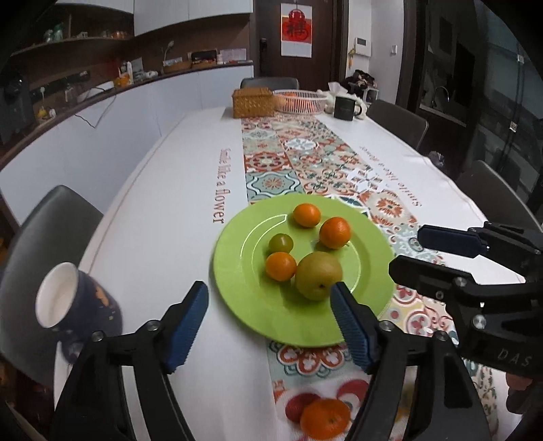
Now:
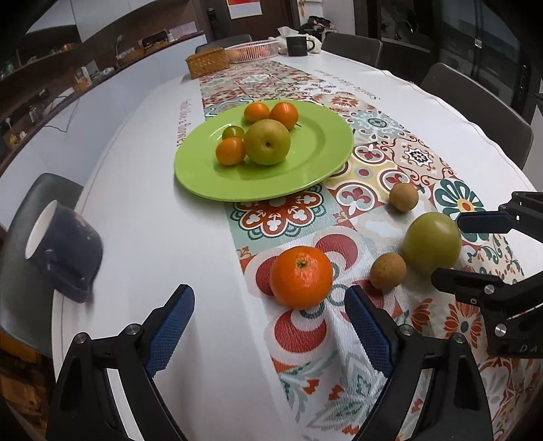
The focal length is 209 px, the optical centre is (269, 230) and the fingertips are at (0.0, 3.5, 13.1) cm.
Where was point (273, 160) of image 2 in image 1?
[320, 298]
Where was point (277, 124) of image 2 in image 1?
[334, 264]
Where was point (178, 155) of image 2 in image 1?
[217, 249]
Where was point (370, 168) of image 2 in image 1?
[401, 310]
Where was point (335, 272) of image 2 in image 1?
[349, 409]
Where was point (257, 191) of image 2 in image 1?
[300, 336]
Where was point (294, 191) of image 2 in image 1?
[335, 343]
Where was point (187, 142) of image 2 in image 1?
[228, 230]
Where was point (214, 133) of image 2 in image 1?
[259, 226]
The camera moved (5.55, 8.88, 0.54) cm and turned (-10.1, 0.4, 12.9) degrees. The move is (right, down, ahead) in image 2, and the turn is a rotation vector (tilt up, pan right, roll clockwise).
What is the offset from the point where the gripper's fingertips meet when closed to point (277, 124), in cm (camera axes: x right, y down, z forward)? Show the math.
In image 1: (334, 264)
Lens distortion: too large to triangulate
Estimated depth ≈ 18.8 cm
Right of the camera ≈ 0.8 cm
Down from the camera ≈ -10.5 cm
From the fingertips = (right, down, depth) − fingertips = (0.8, -10.5, 18.8) − (0.0, 3.5, 13.1) = (0.8, -14.0, 5.7) cm
Between the fingers? no
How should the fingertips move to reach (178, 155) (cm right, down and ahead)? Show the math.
In image 1: (217, 249)
Lens distortion: too large to triangulate
Estimated depth ≈ 23.3 cm
Right of the camera ≈ -11.4 cm
Down from the camera ≈ -9.4 cm
From the fingertips = (right, down, depth) − fingertips = (-11.4, -9.4, 23.3) − (0.0, 3.5, 13.1) = (-11.4, -12.9, 10.2) cm
Between the fingers? no
